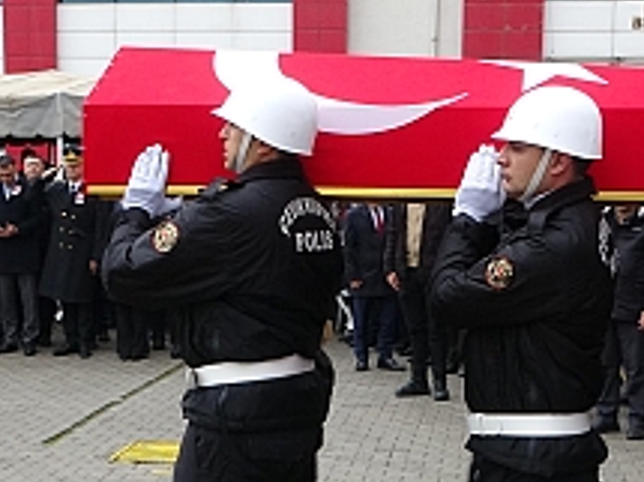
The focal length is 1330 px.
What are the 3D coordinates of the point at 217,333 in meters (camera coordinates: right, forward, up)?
(-0.31, 3.88, -0.27)

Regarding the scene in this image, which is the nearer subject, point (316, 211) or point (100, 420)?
point (316, 211)

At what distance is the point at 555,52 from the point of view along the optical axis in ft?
97.1

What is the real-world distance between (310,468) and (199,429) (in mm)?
479

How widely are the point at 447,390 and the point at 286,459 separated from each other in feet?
27.4

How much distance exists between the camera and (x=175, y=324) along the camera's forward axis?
3985mm

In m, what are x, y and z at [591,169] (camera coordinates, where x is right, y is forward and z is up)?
(0.84, 4.18, 0.22)

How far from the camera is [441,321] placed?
3901mm

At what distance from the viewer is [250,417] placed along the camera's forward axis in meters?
3.83

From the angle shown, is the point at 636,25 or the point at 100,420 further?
the point at 636,25

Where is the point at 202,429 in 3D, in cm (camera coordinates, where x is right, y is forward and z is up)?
(-35, 389, -56)

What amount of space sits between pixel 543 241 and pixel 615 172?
629 millimetres

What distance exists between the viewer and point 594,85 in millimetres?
4356

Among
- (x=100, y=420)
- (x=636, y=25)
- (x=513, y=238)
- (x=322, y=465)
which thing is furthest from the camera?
(x=636, y=25)

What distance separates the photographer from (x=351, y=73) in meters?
4.51

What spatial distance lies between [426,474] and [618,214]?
3074 mm

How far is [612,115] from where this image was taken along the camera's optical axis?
4.25 meters

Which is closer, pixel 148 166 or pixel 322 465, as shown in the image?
pixel 148 166

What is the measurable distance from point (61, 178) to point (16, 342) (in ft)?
6.37

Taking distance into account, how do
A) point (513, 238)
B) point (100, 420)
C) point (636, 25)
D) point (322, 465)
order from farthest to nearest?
point (636, 25), point (100, 420), point (322, 465), point (513, 238)

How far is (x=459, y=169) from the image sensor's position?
431cm

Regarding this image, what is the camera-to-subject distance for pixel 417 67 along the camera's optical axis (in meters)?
4.56

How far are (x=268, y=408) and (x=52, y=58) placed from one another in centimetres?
2713
